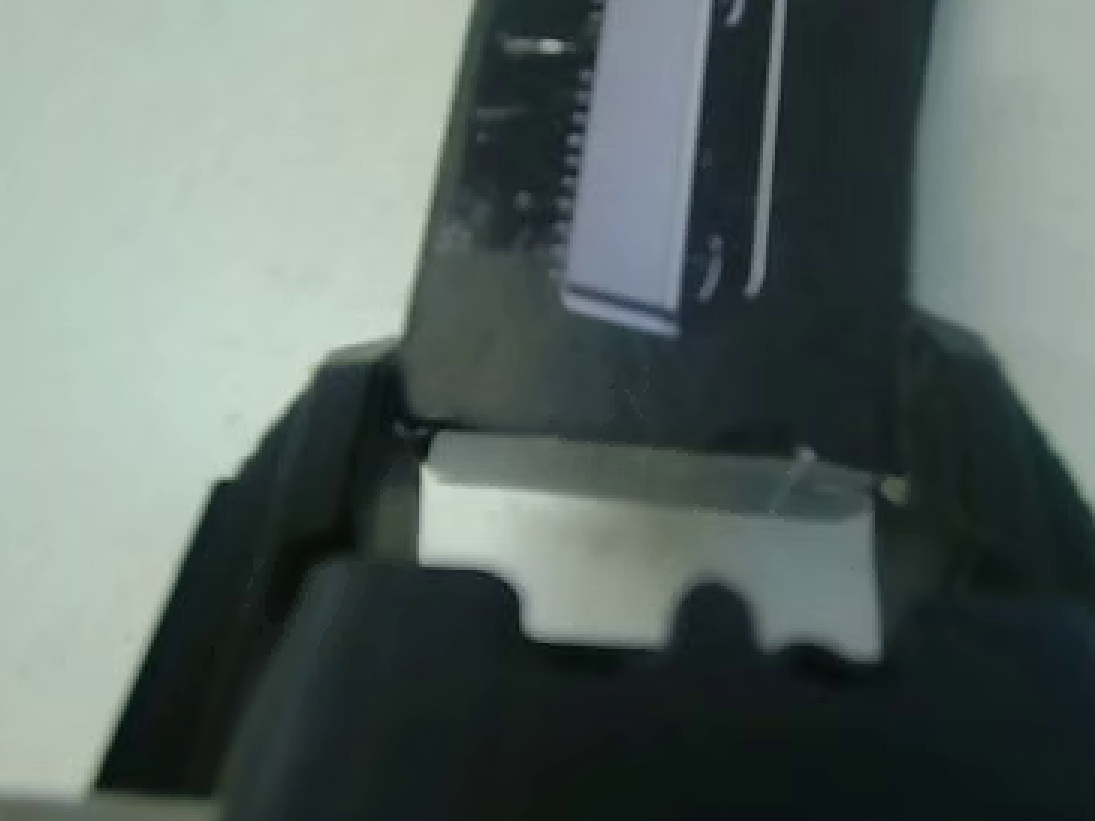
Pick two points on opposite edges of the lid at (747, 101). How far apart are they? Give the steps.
Actual size ≈ 5.4 cm
Endpoints: (458, 83), (913, 112)
Size in pixels = sqrt((913 - 458)^2 + (112 - 83)^2) = 456 px
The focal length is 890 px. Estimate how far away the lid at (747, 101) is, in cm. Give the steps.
Depth = focal length * actual size / size in pixels = 890 * 5.4 / 456 = 10.5 cm
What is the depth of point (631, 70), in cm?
10.5
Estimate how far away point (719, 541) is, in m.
0.14
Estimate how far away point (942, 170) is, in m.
0.16
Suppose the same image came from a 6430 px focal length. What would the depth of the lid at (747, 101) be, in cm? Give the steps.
Depth = focal length * actual size / size in pixels = 6430 * 5.4 / 456 = 76.1 cm
